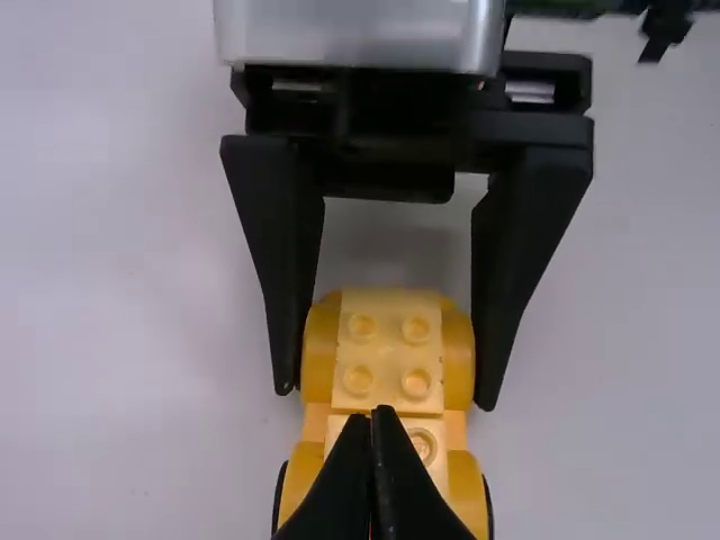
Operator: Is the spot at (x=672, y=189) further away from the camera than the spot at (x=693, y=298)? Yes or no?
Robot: yes
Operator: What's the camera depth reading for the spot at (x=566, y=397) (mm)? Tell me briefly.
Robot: That's 162 millimeters.
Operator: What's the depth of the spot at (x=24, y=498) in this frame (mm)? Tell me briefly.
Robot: I'd estimate 142 millimeters.
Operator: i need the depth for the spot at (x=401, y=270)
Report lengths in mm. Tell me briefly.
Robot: 188 millimeters, roughly.
